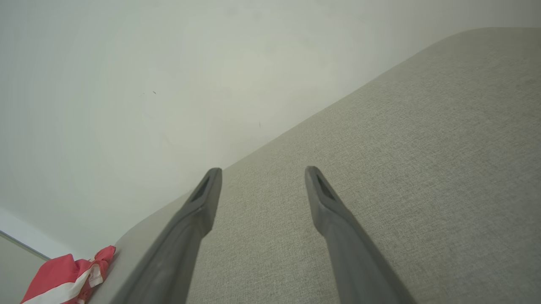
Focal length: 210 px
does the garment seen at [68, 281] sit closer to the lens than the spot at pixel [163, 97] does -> Yes
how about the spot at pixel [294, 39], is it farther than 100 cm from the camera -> No
